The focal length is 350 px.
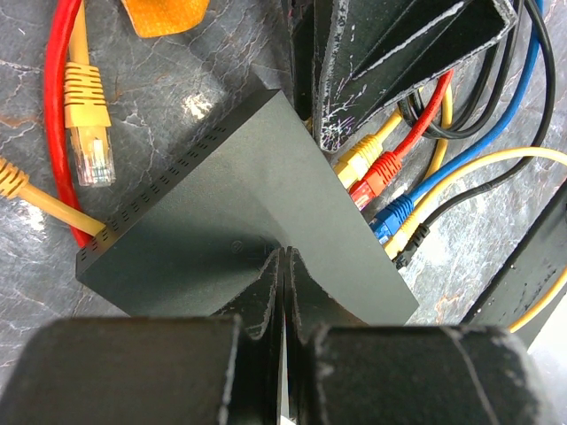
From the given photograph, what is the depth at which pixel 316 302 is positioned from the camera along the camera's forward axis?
9.0 cm

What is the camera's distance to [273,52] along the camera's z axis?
0.537ft

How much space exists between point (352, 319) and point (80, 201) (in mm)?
118

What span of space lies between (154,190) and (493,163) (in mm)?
254

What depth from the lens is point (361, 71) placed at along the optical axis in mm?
121

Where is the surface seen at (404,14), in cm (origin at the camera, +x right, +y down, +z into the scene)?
(3.6, -6.3, 10.8)

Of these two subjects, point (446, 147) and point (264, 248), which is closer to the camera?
point (264, 248)

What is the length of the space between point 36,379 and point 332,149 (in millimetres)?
134

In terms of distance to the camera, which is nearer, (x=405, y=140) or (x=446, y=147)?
(x=405, y=140)

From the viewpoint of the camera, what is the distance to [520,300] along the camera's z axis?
33.5 centimetres

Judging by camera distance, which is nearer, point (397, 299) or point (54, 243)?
point (54, 243)

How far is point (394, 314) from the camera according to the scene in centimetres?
20.4

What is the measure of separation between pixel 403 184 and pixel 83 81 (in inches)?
7.16

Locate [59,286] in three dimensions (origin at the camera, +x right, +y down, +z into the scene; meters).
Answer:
(-0.094, 0.030, 0.142)

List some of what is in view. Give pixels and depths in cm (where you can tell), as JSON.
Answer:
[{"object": "red cable", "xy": [58, 106]}, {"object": "grey marbled table", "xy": [204, 53], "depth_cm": 14.9}, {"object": "switch", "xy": [239, 204], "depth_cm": 13.5}, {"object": "loose yellow connector", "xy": [90, 146], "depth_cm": 12.3}]

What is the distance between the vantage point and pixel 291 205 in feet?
0.485

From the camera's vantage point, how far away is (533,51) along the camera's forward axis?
0.237 metres

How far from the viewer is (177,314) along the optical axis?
13.5cm
